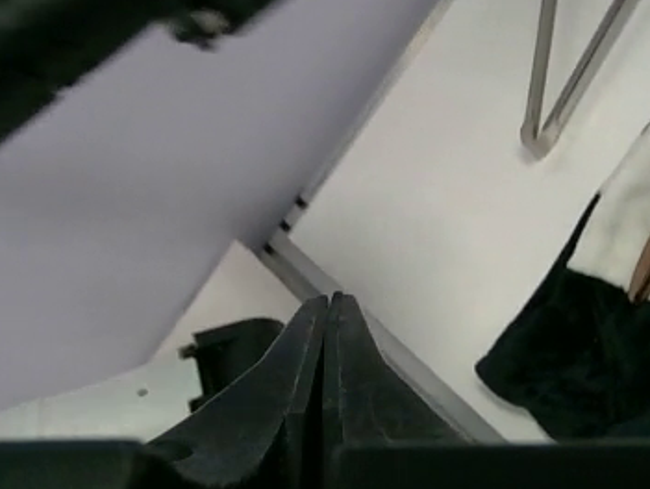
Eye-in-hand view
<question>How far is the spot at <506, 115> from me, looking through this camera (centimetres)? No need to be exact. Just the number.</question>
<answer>60</answer>
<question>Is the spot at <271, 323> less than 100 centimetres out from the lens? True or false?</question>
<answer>true</answer>
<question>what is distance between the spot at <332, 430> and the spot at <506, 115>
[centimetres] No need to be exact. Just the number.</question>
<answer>55</answer>
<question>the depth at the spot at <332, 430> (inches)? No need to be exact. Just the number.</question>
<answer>3</answer>
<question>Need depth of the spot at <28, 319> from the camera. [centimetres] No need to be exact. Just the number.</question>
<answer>72</answer>
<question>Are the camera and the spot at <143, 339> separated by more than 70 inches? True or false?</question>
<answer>false</answer>
